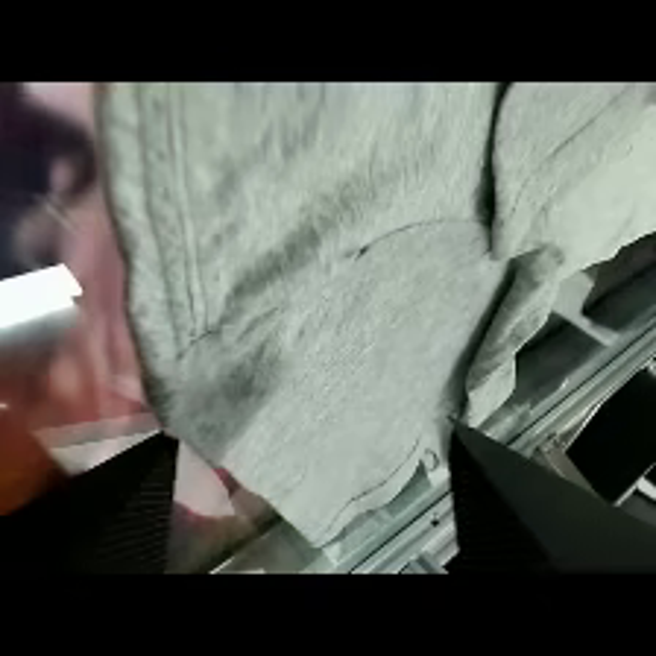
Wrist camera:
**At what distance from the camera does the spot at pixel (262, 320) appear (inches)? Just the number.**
7.1

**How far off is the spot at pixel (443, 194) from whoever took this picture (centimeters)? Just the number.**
20.1

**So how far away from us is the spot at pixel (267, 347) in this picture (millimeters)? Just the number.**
192

